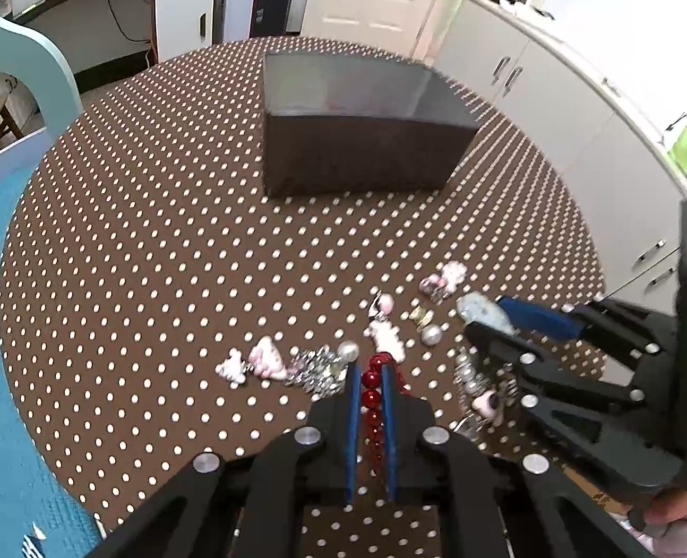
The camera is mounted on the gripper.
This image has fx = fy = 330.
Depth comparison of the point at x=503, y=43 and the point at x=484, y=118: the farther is the point at x=503, y=43.
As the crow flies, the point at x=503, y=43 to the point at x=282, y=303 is 46 in.
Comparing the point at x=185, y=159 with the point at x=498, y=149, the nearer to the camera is the point at x=185, y=159.
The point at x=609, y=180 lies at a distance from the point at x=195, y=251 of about 37 in.
